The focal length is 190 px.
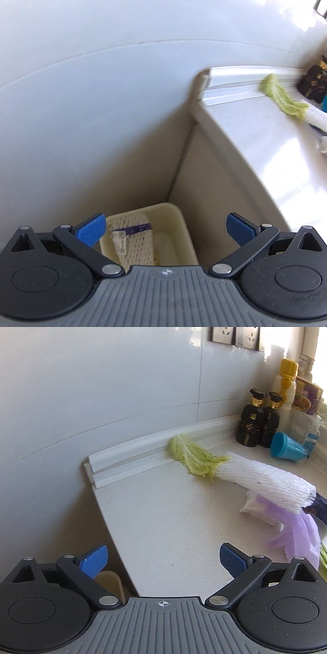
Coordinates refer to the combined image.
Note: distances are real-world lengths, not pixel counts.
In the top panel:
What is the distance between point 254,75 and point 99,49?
288 mm

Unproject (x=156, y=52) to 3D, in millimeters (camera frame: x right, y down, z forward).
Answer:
(-9, -136, 197)

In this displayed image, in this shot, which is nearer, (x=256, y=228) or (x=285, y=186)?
(x=256, y=228)

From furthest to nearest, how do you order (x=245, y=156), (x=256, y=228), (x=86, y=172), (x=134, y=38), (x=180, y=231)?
(x=180, y=231) → (x=86, y=172) → (x=245, y=156) → (x=134, y=38) → (x=256, y=228)

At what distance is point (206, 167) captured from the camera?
33.1 centimetres

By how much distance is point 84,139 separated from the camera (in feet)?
0.837

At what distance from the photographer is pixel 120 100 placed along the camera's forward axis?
234mm

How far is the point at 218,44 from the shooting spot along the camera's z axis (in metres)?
0.221

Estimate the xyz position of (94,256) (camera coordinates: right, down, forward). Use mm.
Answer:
(-29, 38, 65)

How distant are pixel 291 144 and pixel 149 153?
282 millimetres

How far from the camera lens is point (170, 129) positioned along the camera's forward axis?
1.122 ft

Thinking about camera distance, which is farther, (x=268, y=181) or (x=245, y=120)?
(x=245, y=120)

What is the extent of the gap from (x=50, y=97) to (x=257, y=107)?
356mm

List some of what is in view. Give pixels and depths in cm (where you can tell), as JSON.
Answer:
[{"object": "cream trash bin", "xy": [180, 226], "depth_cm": 38.2}, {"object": "white foam net sleeve", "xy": [138, 246]}]

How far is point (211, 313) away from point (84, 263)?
0.051m

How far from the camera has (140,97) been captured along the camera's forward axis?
24.8cm

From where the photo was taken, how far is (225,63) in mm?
261

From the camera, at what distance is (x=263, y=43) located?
0.812ft
